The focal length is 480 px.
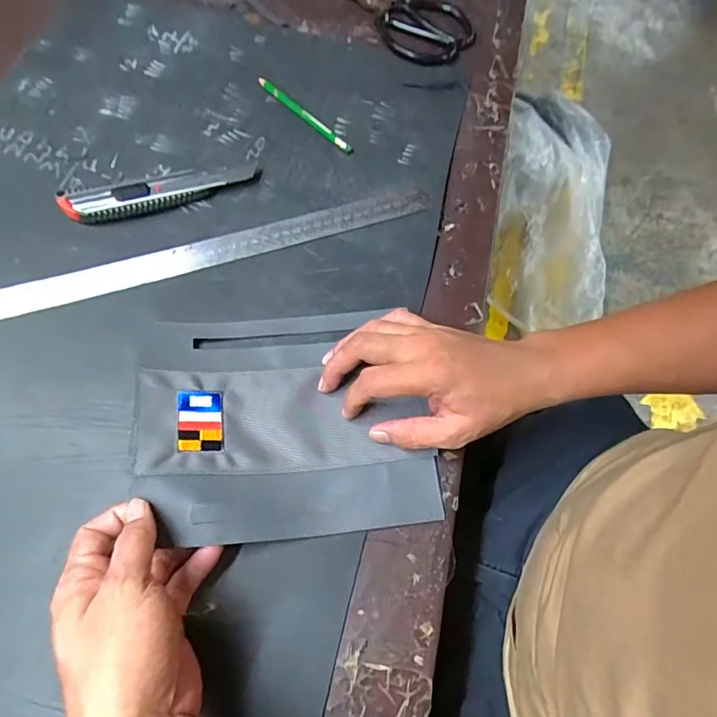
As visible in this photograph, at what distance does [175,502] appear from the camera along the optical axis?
31.9 cm

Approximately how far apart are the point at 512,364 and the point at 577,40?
216.5 centimetres

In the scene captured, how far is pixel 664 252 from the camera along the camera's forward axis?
146.5 centimetres

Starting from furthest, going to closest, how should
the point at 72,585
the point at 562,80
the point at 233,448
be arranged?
1. the point at 562,80
2. the point at 233,448
3. the point at 72,585

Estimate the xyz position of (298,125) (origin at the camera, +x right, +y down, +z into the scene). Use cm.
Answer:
(-6.2, -24.0, 49.8)

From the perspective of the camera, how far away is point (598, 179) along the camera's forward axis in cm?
130.4

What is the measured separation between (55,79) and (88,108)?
5.4 centimetres

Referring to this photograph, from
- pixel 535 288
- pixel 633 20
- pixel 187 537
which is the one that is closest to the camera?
pixel 187 537

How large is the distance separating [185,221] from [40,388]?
187 mm

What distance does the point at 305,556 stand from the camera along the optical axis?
0.335 m

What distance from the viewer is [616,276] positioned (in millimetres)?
1427

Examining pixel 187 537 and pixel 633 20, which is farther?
pixel 633 20

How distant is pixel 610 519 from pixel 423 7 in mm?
610

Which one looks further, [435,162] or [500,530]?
[435,162]

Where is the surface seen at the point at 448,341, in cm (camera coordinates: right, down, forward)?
(6.5, -1.3, 35.0)

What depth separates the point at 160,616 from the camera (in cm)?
25.3

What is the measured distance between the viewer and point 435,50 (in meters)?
0.567

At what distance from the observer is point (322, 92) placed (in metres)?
0.518

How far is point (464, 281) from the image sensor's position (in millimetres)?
440

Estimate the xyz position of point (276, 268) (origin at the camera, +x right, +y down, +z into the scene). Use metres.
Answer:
(-0.074, -0.080, 0.433)

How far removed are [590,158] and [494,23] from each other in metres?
0.853

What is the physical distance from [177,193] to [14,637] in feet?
1.182

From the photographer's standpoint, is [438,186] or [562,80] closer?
[438,186]
